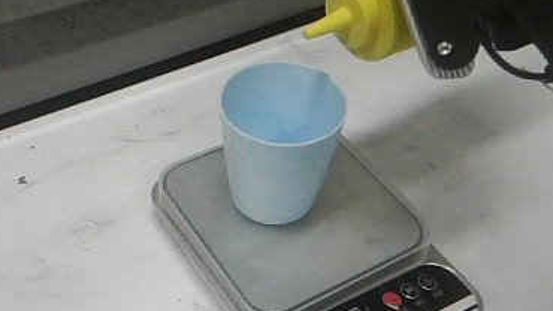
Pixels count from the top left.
[INFO] the cup at (283, 109) measured width: 6.4 cm
[INFO] length (the cup at (283, 109)): 9.9 cm
